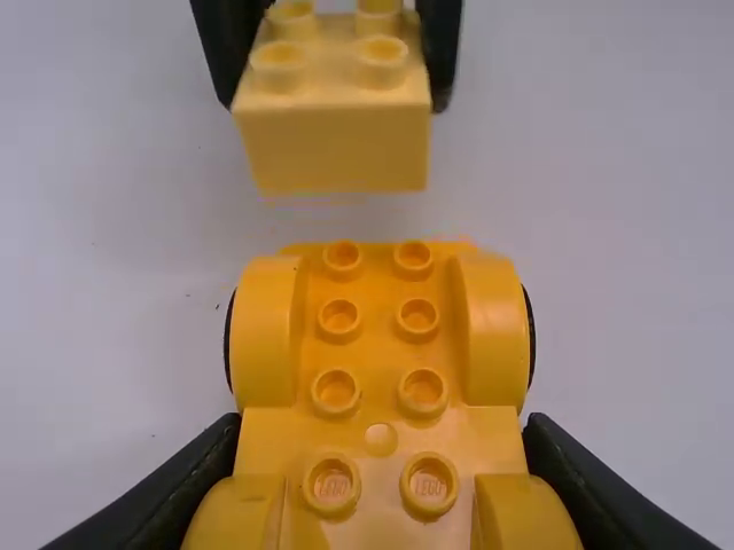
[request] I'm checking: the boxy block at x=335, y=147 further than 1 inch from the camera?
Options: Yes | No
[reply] Yes
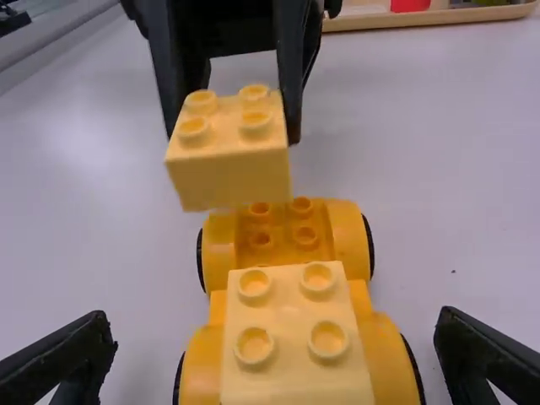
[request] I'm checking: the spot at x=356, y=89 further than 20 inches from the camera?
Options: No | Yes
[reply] No
